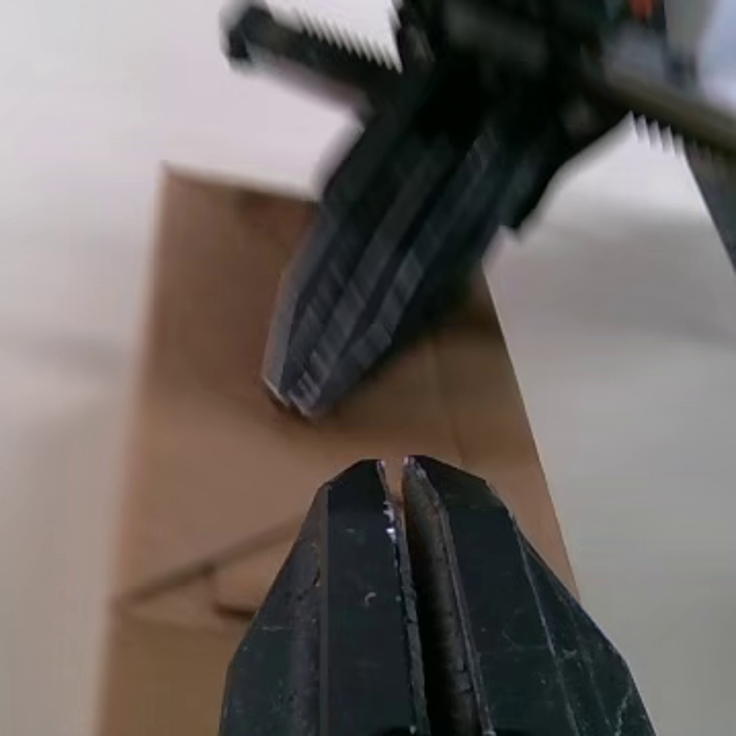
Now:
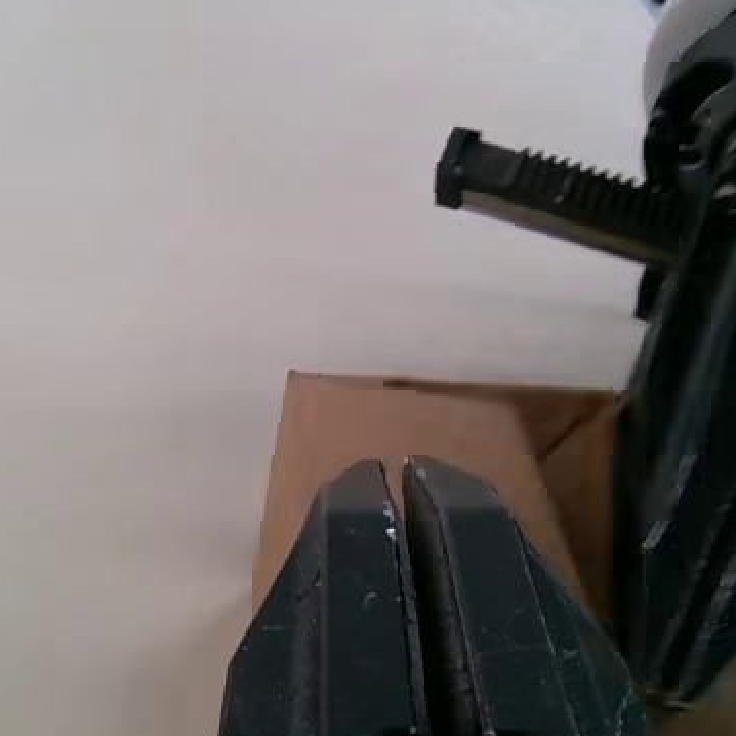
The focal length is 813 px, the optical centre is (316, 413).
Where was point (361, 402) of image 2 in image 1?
[196, 206]
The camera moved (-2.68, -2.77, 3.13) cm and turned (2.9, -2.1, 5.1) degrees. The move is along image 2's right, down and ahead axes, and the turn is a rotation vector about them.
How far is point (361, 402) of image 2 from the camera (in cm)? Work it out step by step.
Match in image 1: (196, 206)
Lens distortion: small
With the camera's turn undone = (196, 206) rotated by (-2.9, 2.1, -5.1) degrees = (212, 260)
Parallax in x = 212 − 361 = -149 px
Pixels from centre = 212 − 316 = -104 px
Depth = (focal length × move right − pixels from centre × move ahead) ÷ parallax = (813 × (-2.68) − (-104) × 3.13) ÷ (-149) = (-2178.84 − (-325.52)) ÷ (-149) = -1853.32 ÷ (-149) = 12.4 cm
